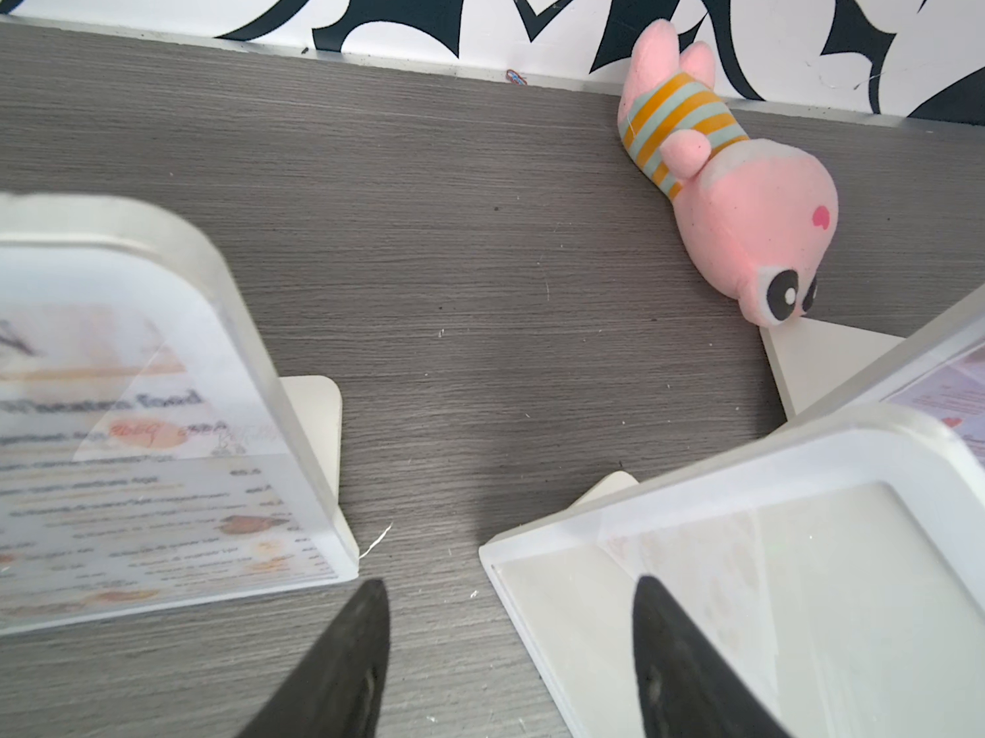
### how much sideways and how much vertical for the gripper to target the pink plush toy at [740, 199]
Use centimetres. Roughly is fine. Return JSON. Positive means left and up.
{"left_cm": -15, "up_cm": 4}

